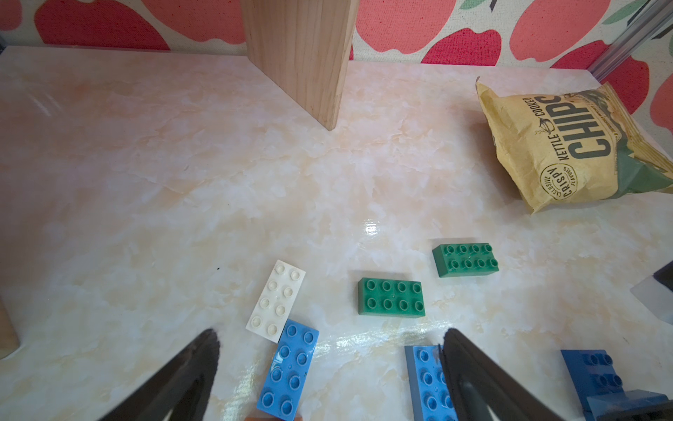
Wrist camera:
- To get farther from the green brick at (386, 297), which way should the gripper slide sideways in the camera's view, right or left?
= left
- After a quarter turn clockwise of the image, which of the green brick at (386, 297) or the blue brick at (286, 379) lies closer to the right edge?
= the green brick
